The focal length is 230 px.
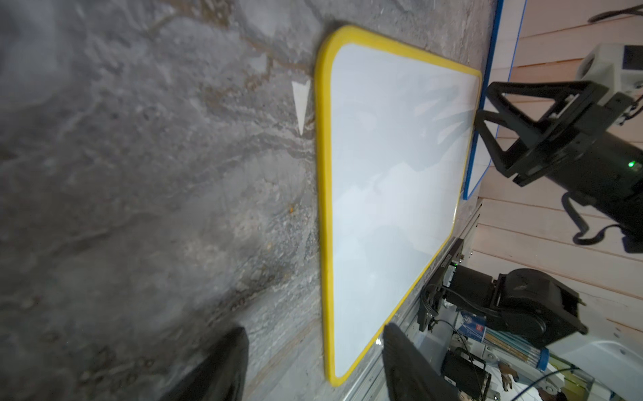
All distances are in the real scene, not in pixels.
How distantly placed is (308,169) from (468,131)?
31.3 centimetres

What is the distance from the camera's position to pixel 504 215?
23.39 inches

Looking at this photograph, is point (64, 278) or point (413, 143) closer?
point (64, 278)

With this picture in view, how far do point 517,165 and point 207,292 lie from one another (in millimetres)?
328

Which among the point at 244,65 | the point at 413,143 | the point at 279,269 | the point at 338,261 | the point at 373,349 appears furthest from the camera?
the point at 373,349

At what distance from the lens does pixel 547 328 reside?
293 millimetres

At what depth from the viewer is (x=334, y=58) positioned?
0.100m

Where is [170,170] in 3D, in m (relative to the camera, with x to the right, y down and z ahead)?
(-0.043, -0.008, 0.063)

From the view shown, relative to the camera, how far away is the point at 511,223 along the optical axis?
0.588 meters

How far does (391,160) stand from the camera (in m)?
0.161

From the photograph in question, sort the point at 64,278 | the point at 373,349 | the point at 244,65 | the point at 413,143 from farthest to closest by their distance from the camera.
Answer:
the point at 373,349 → the point at 413,143 → the point at 244,65 → the point at 64,278

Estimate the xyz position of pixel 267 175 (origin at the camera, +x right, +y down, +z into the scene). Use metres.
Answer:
(-0.021, -0.009, 0.088)

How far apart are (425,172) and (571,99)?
0.161 meters

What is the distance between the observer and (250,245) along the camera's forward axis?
8.8 cm

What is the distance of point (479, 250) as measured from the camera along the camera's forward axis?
0.652m

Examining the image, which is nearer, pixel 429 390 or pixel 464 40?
pixel 429 390

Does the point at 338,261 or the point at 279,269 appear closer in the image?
the point at 279,269

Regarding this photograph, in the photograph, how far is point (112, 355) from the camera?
6.1cm

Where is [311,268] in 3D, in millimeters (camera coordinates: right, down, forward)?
(-6, 34, 120)

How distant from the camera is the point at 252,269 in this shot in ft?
0.300

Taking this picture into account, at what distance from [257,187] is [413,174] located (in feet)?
0.503

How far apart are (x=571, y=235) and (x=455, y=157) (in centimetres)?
46.5

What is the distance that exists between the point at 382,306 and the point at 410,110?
0.159 m
